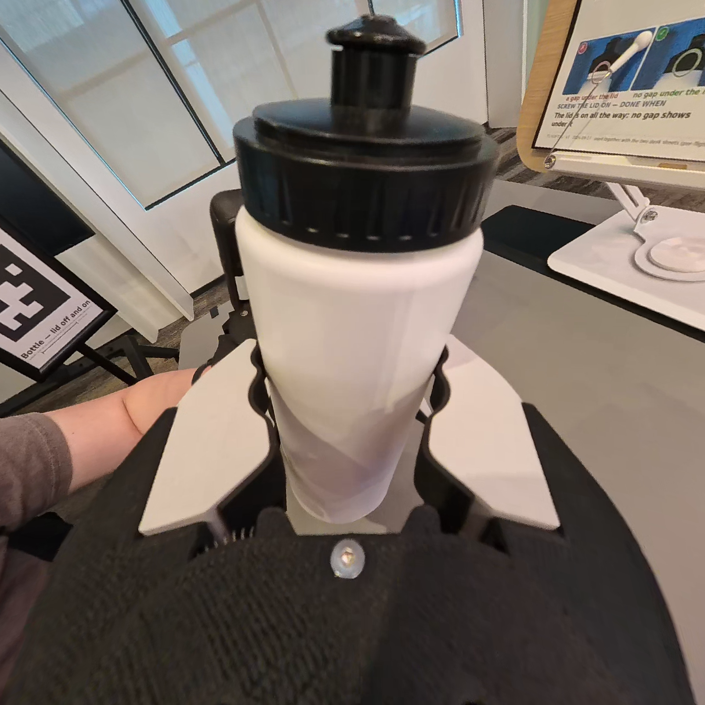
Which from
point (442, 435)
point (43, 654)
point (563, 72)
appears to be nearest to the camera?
point (43, 654)

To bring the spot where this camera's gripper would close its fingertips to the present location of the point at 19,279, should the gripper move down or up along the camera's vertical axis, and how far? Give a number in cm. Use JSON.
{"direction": "up", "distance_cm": 15.7}

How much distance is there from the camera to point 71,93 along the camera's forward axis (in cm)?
188.8

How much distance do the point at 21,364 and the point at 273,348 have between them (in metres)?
0.917

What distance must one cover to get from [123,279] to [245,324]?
2.742 meters

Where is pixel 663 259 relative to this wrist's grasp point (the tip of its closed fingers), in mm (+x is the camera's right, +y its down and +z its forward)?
(348, -98, 184)

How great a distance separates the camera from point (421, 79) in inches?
99.76

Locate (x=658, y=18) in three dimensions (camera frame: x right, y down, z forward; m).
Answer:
(0.230, -0.251, 0.223)

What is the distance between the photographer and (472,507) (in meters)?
0.063

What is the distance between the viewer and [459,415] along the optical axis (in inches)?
3.34

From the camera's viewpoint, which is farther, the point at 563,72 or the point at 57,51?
the point at 57,51

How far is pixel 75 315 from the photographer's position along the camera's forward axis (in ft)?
2.452

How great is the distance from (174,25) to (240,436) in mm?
3018

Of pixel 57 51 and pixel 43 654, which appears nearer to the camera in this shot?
pixel 43 654

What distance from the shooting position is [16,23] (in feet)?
5.501

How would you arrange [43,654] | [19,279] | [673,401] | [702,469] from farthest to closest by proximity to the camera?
[19,279] > [673,401] > [702,469] > [43,654]

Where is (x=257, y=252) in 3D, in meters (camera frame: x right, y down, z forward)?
(-0.022, -0.023, 0.068)

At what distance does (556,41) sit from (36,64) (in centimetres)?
294.4

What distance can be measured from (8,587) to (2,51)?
9.478 feet

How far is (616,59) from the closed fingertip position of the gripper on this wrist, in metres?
0.348

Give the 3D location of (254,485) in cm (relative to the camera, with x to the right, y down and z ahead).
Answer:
(-2.3, 3.1, 6.8)

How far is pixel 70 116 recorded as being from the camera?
1940 mm

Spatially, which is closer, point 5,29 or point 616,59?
point 616,59

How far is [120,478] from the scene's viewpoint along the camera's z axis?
0.068 m

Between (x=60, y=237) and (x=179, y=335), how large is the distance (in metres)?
1.416

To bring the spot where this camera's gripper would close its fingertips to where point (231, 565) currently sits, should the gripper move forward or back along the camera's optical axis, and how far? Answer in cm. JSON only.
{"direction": "back", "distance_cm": 9.6}

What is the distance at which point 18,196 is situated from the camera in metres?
0.975
